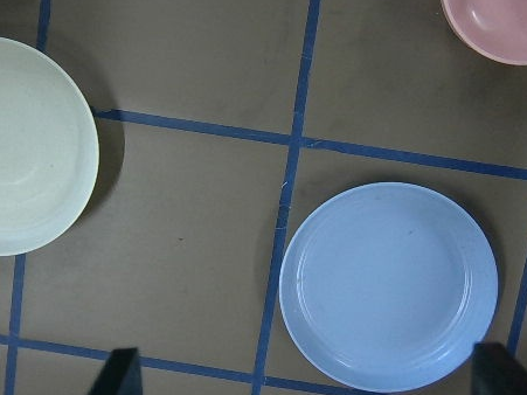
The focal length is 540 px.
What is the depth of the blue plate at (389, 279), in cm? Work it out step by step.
Physical span ≈ 19.9 cm
Opposite edges: (312, 362), (464, 210)
Apparent span = √((464 - 312)² + (362 - 210)²) = 215 px
Depth = focal length · physical span / apparent span = 540 · 19.9 / 215 = 50.0 cm
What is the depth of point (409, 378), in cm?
51.6
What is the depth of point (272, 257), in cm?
52.0
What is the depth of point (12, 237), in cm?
51.0
